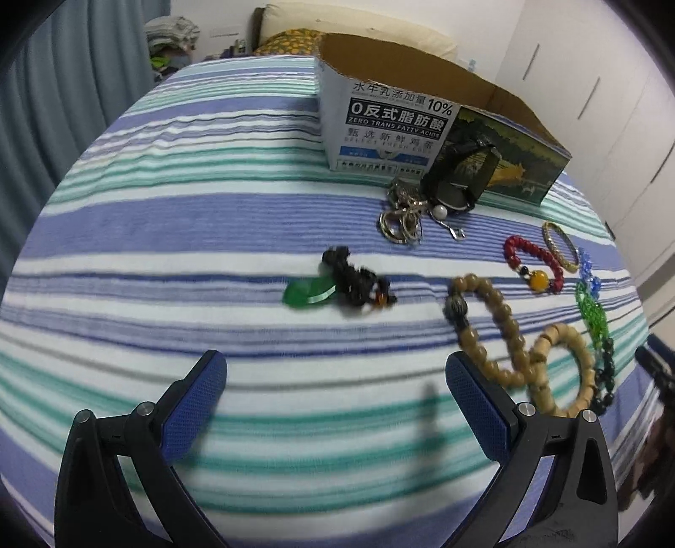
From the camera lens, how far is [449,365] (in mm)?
106

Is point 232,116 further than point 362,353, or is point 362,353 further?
point 232,116

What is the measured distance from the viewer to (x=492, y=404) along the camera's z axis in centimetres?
6.8

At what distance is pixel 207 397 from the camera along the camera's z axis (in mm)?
86

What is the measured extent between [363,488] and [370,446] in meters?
0.02

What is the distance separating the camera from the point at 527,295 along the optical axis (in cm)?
16.4

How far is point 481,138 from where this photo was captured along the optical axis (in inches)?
5.94

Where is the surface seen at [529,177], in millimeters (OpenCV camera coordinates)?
(210, -111, 207)

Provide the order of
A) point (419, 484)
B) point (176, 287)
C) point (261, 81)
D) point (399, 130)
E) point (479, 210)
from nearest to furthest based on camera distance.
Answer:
point (419, 484), point (176, 287), point (399, 130), point (479, 210), point (261, 81)

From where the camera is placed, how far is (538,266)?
186mm

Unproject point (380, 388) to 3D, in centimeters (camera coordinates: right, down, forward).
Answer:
(2.1, 5.2, 11.6)

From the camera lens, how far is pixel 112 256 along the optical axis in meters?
0.12

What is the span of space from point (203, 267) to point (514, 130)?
259 mm

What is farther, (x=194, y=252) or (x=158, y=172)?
(x=158, y=172)

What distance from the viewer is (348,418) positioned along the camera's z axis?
0.11 metres

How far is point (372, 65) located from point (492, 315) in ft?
1.09

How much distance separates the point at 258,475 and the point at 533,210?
1.149 ft
